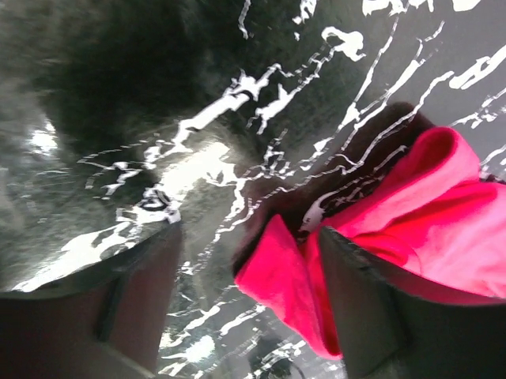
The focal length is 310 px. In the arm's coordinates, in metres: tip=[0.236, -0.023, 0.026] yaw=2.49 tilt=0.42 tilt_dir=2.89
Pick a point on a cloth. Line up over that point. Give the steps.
Cloth: at (432, 220)
Where the gripper would land: (237, 208)
Offset right in the picture ≈ 0.122 m
Offset up in the picture ≈ -0.029 m
Picture right, in the arm's axes = (cos(yaw), sin(yaw)) = (cos(2.49), sin(2.49)) = (-0.795, 0.606)
Picture up, in the arm's axes = (-sin(yaw), cos(yaw)) = (-0.606, -0.795)
Move = offset right × picture right + offset up × picture up = 0.122 × (-0.795, 0.606) + (-0.029) × (-0.606, -0.795) = (-0.079, 0.097) m
New position = tip + move = (0.236, -0.023) + (-0.079, 0.097) = (0.157, 0.074) m
Length of the move = √((-0.079)² + 0.097²) = 0.125 m
Lined up already (within 0.02 m)? 0.125 ≥ 0.02, so no
